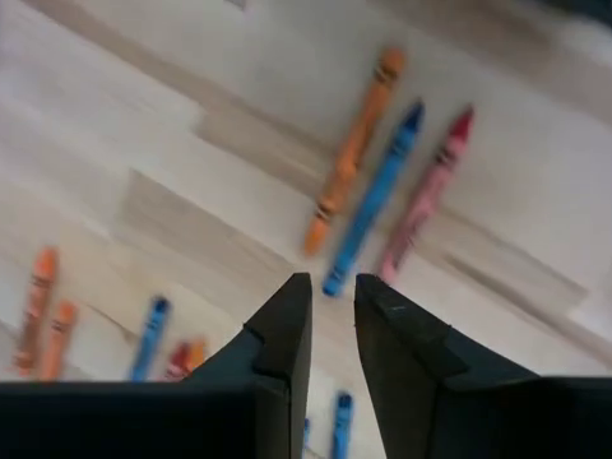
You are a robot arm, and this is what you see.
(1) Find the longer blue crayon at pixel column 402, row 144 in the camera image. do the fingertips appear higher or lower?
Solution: lower
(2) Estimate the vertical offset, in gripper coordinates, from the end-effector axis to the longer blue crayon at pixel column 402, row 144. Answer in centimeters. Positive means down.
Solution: -2.7
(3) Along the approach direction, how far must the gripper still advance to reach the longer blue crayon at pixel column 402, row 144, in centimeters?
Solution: 7.2
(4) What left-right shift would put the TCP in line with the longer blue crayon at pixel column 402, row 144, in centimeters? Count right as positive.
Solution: 3.0
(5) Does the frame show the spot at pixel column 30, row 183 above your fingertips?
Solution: yes
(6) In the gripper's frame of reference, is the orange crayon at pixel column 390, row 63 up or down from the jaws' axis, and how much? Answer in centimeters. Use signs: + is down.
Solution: -5.8
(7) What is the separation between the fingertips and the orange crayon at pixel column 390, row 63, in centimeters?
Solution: 9.8
